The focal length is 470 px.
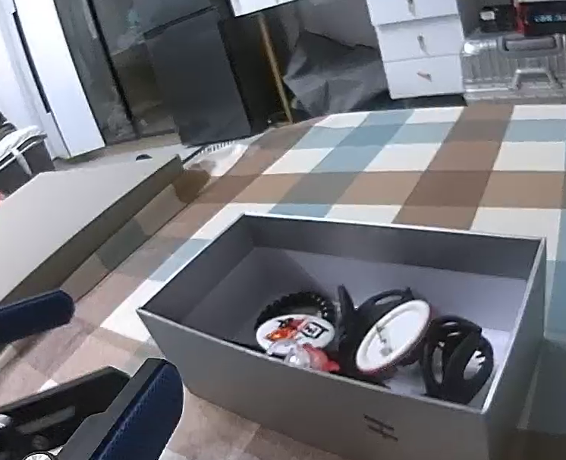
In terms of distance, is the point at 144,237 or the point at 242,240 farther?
the point at 144,237

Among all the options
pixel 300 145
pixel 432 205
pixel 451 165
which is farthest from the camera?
pixel 300 145

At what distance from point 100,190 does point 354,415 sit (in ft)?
1.465

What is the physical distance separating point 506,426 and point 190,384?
164 millimetres

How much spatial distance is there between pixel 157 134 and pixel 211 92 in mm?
681

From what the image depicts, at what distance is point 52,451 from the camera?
0.119m

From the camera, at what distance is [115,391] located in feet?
0.456

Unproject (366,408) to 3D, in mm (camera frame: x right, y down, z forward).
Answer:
(28, 64, 156)

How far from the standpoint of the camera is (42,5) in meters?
2.482

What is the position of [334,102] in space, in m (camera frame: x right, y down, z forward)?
(0.205, -0.535, 1.913)

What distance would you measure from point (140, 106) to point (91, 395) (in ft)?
8.894

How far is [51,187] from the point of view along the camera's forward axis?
2.122ft

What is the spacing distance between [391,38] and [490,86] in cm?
49.4

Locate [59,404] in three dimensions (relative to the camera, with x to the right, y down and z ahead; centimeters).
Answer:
(-7.3, 5.4, 13.0)

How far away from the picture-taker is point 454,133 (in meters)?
0.464

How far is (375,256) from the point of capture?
0.250 m

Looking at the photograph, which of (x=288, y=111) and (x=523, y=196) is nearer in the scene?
(x=523, y=196)

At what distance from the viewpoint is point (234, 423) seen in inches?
9.17

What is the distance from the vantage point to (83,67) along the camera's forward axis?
2.626 m

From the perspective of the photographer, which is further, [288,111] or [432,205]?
[288,111]

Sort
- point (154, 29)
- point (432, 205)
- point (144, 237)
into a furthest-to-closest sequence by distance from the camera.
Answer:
point (154, 29)
point (144, 237)
point (432, 205)

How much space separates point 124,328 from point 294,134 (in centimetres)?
34.3

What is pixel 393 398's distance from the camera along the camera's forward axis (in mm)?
142
